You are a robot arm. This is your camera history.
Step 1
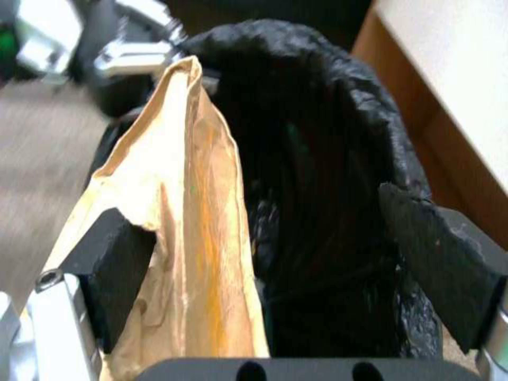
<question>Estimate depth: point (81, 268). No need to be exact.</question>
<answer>Approximately 0.08 meters</answer>
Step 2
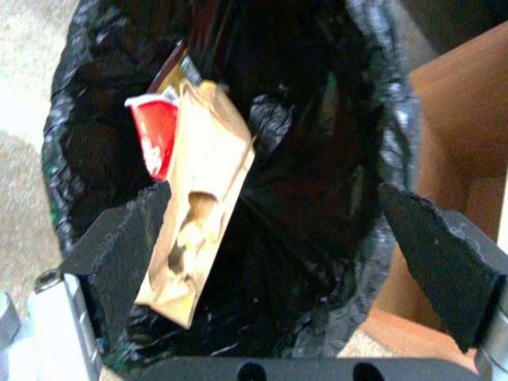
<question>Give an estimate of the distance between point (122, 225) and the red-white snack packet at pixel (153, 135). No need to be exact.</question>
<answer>Approximately 0.23 meters</answer>
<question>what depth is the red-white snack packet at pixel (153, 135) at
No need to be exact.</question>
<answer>Approximately 0.29 meters</answer>
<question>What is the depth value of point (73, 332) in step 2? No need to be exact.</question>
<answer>Approximately 0.06 meters</answer>
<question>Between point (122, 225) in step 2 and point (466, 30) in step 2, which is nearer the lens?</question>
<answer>Point (122, 225) in step 2</answer>
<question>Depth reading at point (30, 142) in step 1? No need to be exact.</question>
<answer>Approximately 0.50 meters</answer>
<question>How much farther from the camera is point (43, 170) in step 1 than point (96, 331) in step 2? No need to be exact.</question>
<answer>0.41 meters</answer>
